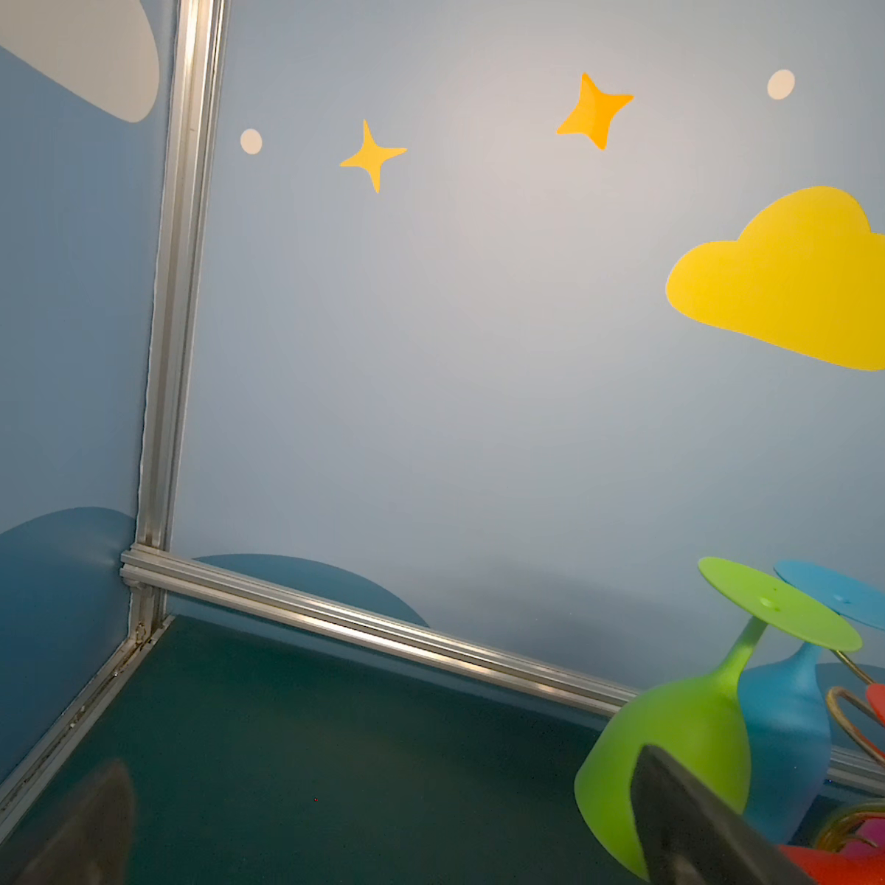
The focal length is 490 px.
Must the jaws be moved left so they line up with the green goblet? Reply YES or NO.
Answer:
NO
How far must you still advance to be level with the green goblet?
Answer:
13.4 centimetres from the fingertips.
